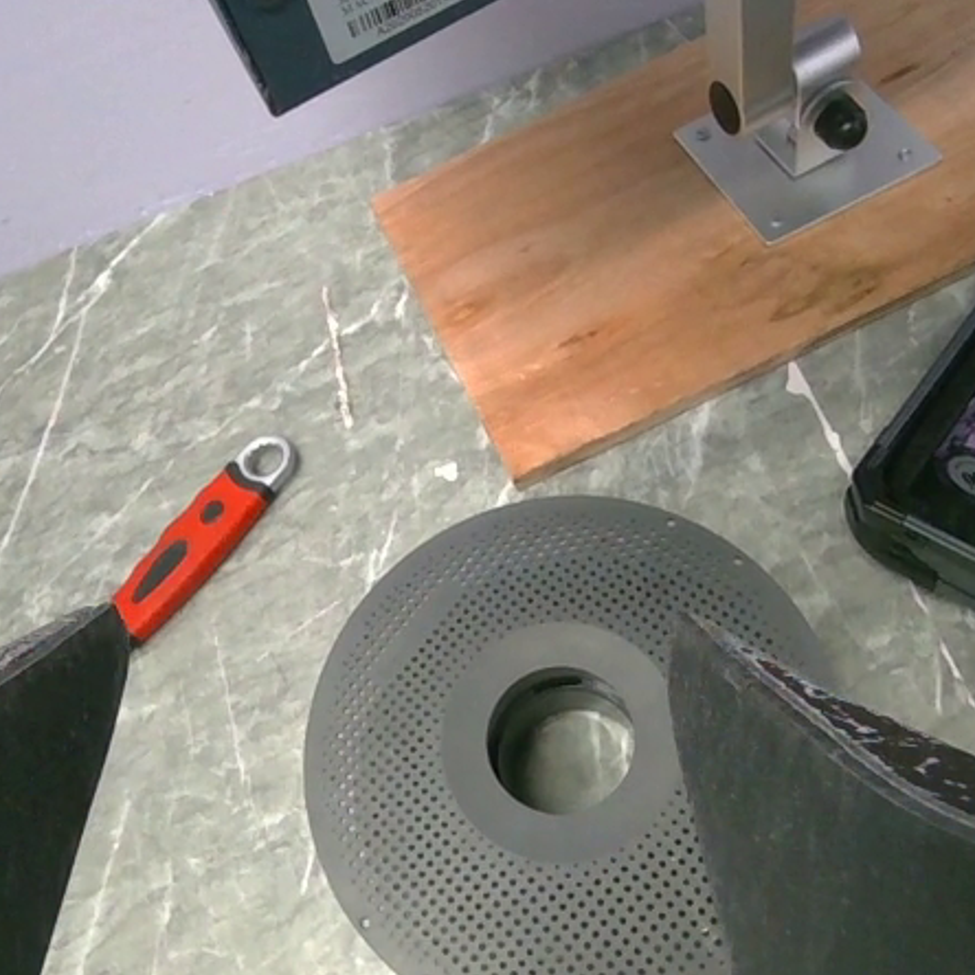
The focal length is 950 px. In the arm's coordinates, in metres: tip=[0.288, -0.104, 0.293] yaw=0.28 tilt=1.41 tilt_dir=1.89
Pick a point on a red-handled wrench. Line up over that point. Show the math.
Red-handled wrench: pixel (203, 536)
Where the gripper would land: (555, 863)
Error right in the image ≈ -0.180 m
Error up in the image ≈ 0.175 m
Image right, in the arm's axes = (cos(yaw), sin(yaw)) = (cos(0.28), sin(0.28)) = (0.961, 0.276)
Image up, in the arm's axes = (-sin(yaw), cos(yaw)) = (-0.276, 0.961)
Move = error right × image right + error up × image up = -0.180 × (0.961, 0.276) + 0.175 × (-0.276, 0.961) = (-0.221, 0.118) m
Target = tip + move = (0.288, -0.104) + (-0.221, 0.118) = (0.067, 0.014) m
Distance to move = √((-0.221)² + 0.118²) = 0.251 m
Already lined up (within 0.02 m)? 0.251 ≥ 0.02, so no
